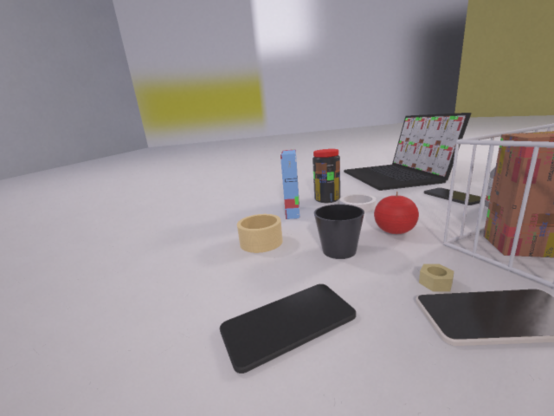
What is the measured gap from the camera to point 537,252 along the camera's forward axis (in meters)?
0.408

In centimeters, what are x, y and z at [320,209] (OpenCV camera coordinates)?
(8.3, 0.2, 49.2)

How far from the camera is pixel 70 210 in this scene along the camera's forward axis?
956 mm

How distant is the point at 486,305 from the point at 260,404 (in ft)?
0.937

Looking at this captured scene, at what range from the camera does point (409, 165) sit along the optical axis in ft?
3.403

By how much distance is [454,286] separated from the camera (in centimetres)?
36.2

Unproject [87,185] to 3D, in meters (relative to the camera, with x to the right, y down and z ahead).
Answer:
(-1.040, -0.121, 1.420)

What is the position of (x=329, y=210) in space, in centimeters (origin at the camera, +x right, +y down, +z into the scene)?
(10.2, 0.4, 50.2)

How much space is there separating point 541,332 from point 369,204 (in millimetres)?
411

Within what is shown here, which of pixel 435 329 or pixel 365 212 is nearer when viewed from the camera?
pixel 435 329

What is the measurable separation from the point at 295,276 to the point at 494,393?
258 mm

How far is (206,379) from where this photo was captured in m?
0.263

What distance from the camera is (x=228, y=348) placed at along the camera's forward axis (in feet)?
0.941

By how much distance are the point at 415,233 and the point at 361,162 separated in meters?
0.874

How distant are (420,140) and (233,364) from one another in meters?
1.021

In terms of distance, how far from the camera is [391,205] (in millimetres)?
500

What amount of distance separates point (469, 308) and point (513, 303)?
55 mm

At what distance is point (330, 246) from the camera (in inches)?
17.85

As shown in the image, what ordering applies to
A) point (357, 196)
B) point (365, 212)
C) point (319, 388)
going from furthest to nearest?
1. point (357, 196)
2. point (365, 212)
3. point (319, 388)

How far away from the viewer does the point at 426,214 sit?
24.17 inches

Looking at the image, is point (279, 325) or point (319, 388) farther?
point (279, 325)

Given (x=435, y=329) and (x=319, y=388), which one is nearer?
(x=319, y=388)

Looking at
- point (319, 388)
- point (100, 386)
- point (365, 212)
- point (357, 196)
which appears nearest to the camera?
point (319, 388)
